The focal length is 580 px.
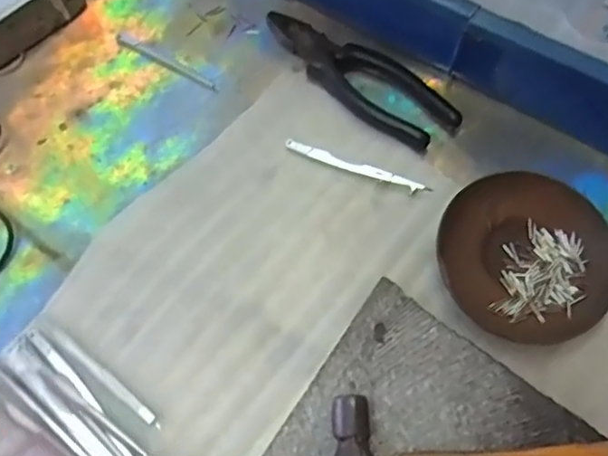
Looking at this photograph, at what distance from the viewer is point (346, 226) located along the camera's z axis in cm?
39.5

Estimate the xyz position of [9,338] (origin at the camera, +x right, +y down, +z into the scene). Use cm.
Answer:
(-18.0, 6.8, 36.4)

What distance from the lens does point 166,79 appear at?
1.461 ft

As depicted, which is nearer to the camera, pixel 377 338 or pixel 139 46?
pixel 377 338

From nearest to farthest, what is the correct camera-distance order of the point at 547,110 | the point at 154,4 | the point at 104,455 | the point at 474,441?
the point at 474,441
the point at 104,455
the point at 547,110
the point at 154,4

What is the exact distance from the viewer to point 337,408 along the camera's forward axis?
282 millimetres

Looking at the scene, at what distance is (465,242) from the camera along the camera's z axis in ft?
1.243

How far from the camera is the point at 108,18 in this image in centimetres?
46.5

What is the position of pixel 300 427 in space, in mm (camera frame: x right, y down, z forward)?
(-1, 101, 293)

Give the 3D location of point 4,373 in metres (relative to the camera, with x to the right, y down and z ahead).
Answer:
(-0.178, 0.087, 0.355)

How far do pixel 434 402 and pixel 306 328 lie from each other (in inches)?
3.95

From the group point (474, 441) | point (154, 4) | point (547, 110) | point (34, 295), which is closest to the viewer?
point (474, 441)

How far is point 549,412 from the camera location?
0.294 meters

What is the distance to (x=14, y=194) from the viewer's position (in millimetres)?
407

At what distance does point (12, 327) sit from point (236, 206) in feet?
0.515

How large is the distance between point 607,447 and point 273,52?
1.145 ft

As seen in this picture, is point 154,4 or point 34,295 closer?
point 34,295

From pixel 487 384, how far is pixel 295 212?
0.170 meters

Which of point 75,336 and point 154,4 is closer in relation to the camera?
point 75,336

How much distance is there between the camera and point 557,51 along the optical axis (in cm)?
35.7

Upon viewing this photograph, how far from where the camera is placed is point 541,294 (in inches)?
14.48

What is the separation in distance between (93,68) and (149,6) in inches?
2.75

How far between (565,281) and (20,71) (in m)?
0.424
